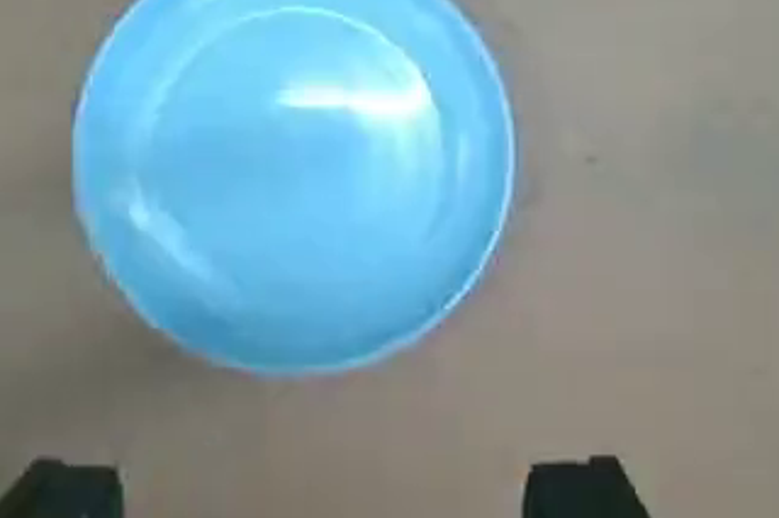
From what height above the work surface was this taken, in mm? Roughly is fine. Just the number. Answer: 442
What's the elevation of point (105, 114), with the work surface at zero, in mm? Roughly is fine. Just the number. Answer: 15
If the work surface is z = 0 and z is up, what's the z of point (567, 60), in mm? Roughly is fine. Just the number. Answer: 0
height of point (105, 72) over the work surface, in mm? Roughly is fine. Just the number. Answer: 19
